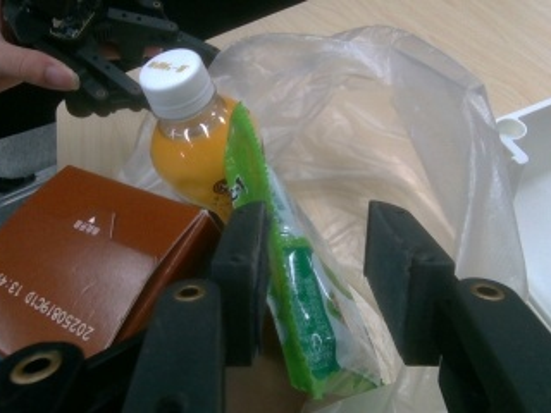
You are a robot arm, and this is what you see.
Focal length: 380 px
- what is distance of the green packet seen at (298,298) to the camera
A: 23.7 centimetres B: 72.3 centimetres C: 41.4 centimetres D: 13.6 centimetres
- D
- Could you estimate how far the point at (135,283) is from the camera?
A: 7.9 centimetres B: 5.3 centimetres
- A
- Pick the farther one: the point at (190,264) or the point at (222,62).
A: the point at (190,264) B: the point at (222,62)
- B
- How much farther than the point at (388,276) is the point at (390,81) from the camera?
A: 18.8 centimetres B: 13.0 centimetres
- B
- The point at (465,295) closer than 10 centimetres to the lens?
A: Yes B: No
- A
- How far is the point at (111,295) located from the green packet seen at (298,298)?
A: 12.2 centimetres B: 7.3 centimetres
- B
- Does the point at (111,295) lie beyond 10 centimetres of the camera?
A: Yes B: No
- B
